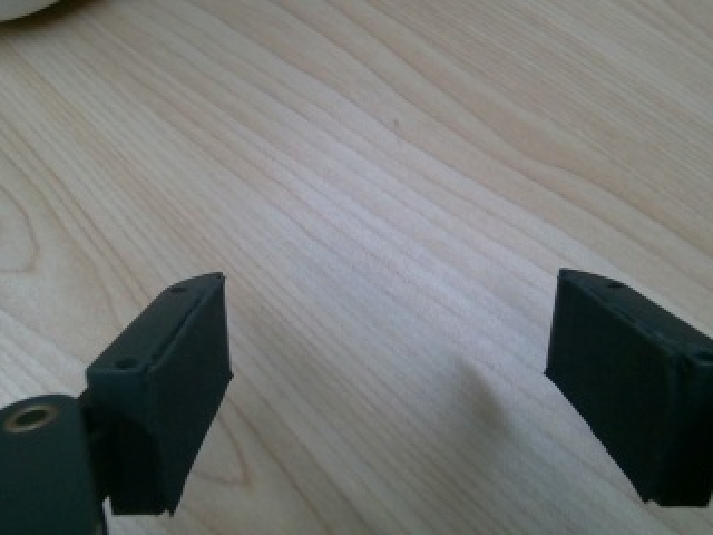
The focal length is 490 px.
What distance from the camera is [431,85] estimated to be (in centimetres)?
16.1

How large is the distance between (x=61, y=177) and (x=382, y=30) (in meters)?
0.115

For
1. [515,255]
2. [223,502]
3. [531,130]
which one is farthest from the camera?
[531,130]

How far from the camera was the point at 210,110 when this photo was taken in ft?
0.486

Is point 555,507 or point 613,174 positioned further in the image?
point 613,174

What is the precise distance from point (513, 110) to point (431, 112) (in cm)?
2.8

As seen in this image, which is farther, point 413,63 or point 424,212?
point 413,63

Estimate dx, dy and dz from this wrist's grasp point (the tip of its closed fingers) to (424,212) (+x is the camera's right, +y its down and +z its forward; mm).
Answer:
(12, -22, 27)

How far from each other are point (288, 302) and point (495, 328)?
5.4cm

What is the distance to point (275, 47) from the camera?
0.162 meters

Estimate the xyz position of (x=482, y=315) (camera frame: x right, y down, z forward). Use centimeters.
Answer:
(3.3, 1.3, 12.7)

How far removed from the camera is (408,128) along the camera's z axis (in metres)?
0.152

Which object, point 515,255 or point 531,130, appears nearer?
point 515,255

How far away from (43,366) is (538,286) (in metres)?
0.126

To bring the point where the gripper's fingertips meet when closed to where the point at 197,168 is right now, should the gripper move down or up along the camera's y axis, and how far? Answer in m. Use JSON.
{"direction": "up", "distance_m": 0.035}

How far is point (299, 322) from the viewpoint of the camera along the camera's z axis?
122 millimetres

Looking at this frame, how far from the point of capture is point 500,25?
177mm

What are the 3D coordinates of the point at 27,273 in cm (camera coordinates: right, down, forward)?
(-8.3, 0.1, 12.1)

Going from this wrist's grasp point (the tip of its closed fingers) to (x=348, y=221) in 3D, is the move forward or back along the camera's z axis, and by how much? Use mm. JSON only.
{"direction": "forward", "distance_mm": 23}

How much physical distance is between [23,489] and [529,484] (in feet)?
0.326

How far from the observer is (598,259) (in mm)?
138

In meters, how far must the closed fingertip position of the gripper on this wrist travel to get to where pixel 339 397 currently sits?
0.027

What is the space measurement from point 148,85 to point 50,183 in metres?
0.043

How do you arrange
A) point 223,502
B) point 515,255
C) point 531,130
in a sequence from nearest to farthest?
1. point 223,502
2. point 515,255
3. point 531,130

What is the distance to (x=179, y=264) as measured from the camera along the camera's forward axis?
0.126 m

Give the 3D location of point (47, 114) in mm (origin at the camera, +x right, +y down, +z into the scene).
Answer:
(-92, -45, 142)

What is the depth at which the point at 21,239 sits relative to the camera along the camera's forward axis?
124 mm
